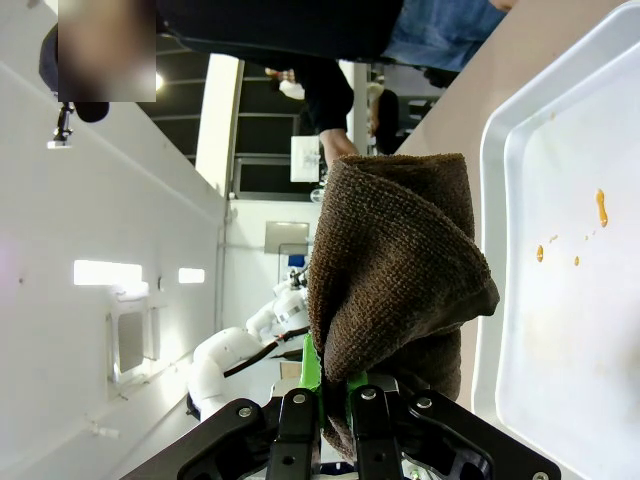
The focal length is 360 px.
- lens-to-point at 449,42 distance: 567 mm.
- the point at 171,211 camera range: 3722 mm.
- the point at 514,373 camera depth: 334 mm.
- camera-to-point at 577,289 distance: 251 mm.
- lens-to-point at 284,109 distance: 5553 mm.
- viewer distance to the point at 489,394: 363 mm.
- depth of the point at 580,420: 220 mm.
